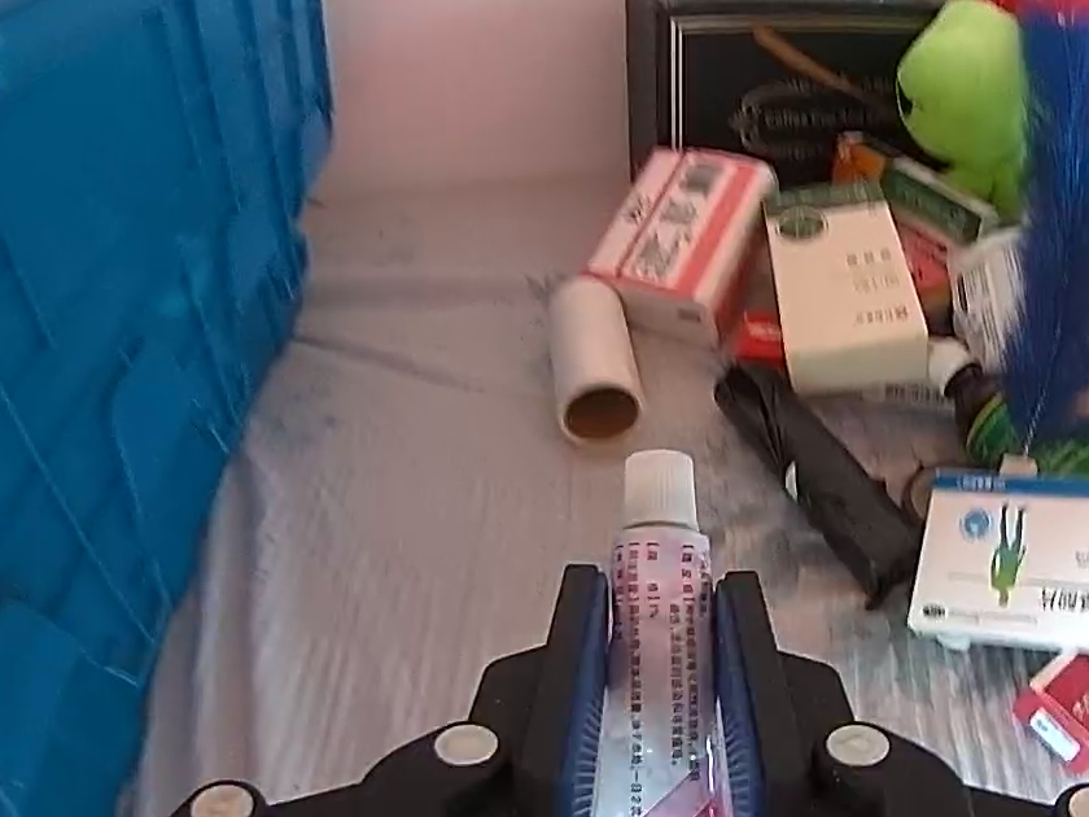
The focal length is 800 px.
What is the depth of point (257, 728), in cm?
28.0
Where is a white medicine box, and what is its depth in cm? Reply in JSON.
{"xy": [1058, 564], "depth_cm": 28.7}
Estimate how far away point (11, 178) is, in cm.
16.4
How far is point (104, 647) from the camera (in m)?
0.217
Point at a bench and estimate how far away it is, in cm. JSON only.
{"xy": [423, 499], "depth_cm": 39.0}
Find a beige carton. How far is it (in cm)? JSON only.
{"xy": [844, 292], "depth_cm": 41.7}
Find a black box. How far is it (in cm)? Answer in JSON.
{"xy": [747, 97], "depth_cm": 53.9}
